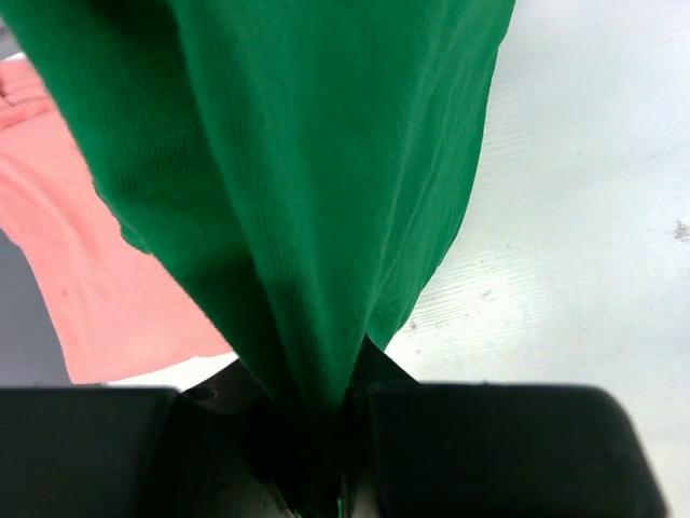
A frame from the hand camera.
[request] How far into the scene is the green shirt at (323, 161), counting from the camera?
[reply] 3.2in.
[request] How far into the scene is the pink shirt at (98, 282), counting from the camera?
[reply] 12.1in.
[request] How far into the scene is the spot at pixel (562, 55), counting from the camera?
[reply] 10.2in.
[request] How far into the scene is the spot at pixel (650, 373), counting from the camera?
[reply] 12.2in.
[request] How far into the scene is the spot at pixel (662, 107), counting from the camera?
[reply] 10.2in.
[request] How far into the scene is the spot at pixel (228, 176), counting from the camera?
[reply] 2.6in.
